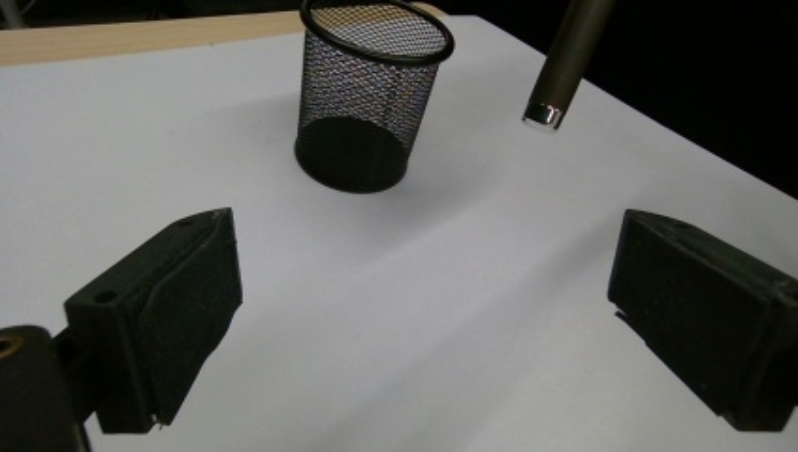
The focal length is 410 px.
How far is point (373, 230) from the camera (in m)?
0.259
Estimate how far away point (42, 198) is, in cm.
21.7
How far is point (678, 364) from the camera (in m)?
0.074
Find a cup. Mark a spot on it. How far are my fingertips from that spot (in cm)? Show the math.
Where the fingertips would meet: pixel (435, 233), depth ≈ 11.2 cm
Cup: pixel (371, 95), depth ≈ 22.7 cm
Forward = object depth - fingertip depth = 22.7 - 11.2 = 11.5 cm
Right of the fingertips ≈ -2.5 cm
Down from the fingertips ≈ -7.5 cm
Distance = √(forward² + right² + down²) = √(11.5² + (-2.5)² + (-7.5)²) = 14.0 cm
